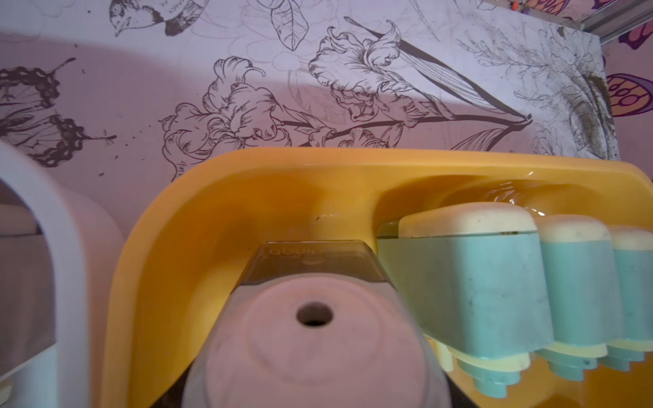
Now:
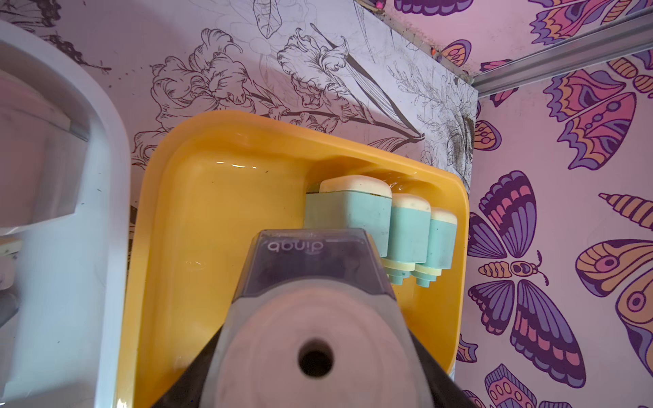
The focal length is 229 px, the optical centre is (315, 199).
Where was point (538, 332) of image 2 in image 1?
out of view
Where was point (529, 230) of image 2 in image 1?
out of view
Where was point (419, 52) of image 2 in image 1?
[497, 10]
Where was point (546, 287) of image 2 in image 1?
out of view
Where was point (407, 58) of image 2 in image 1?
[483, 22]
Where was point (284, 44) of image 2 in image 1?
[316, 51]
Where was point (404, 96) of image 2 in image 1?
[490, 71]
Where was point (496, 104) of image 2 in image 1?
[634, 45]
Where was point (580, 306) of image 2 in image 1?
out of view
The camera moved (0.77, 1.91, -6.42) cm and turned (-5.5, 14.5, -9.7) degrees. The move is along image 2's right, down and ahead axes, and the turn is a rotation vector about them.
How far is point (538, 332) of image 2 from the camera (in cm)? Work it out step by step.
Match in image 1: out of view, so can't triangulate
Depth ≈ 38.1 cm
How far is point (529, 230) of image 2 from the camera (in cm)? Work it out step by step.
Match in image 1: out of view, so can't triangulate
Depth ≈ 39.9 cm
